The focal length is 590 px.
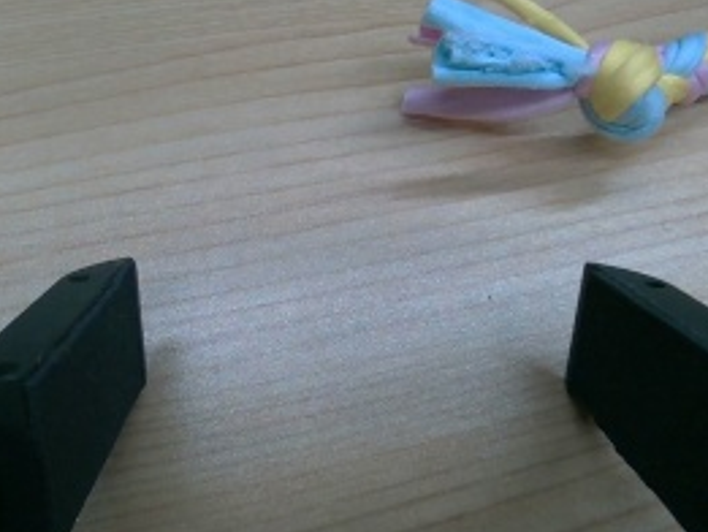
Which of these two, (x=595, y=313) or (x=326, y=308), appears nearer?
(x=595, y=313)

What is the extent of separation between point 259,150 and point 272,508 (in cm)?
7.2

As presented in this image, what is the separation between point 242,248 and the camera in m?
0.12

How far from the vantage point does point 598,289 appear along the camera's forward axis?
0.281 ft

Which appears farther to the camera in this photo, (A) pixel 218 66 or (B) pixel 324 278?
(A) pixel 218 66

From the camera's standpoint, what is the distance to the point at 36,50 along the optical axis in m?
0.14

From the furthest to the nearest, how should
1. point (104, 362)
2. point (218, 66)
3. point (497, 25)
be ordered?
point (218, 66)
point (497, 25)
point (104, 362)

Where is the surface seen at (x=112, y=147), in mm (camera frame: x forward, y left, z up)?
(124, 53, 26)

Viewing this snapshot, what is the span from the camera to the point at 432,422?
0.334ft

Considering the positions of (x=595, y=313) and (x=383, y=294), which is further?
(x=383, y=294)

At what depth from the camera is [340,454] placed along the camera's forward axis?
9.8 cm

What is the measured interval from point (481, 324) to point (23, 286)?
8.7 cm

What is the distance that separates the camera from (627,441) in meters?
0.08

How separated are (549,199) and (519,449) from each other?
0.174ft

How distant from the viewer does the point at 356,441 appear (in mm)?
99

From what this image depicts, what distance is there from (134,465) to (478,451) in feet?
0.19

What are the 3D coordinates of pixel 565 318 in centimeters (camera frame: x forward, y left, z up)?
(11.4, -3.9, -1.0)

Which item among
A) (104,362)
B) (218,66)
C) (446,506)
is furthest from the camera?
(218,66)

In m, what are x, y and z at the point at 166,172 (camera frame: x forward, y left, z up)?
(0.122, 0.040, 0.020)

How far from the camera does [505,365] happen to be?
108 millimetres

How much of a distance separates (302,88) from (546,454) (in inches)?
3.62

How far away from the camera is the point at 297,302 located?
0.362 feet

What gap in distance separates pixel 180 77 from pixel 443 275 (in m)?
0.08
